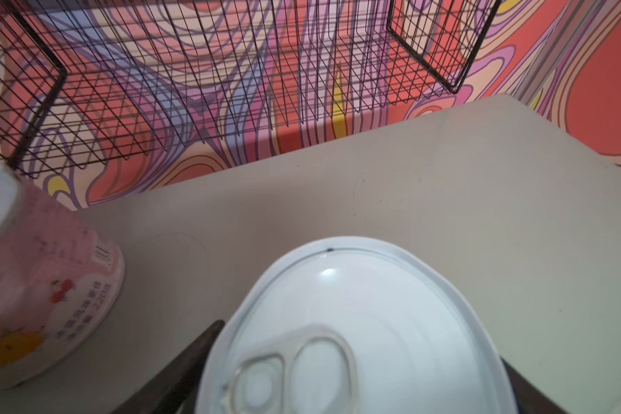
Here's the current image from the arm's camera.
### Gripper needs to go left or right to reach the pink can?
Left.

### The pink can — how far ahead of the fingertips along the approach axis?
1.9 centimetres.

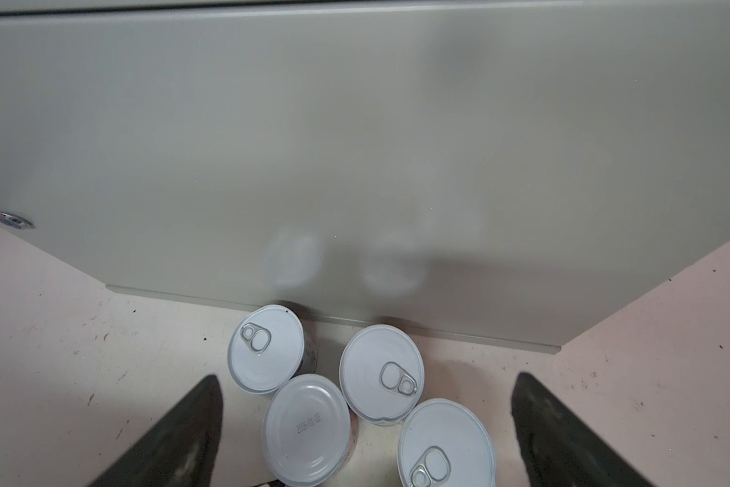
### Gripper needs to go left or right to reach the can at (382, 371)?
Right.

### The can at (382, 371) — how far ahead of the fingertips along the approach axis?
13.4 centimetres.

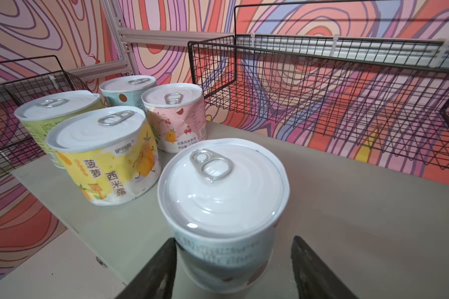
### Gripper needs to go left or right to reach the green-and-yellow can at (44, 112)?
Left.

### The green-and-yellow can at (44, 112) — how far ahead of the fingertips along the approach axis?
11.7 centimetres.

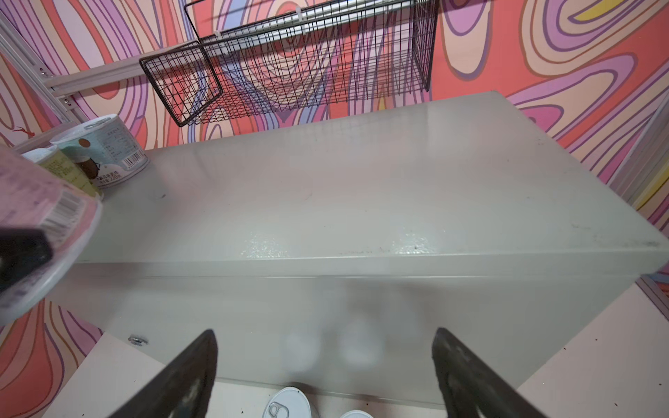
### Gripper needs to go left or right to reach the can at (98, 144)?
Left.

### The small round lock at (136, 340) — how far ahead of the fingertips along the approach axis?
16.4 centimetres.

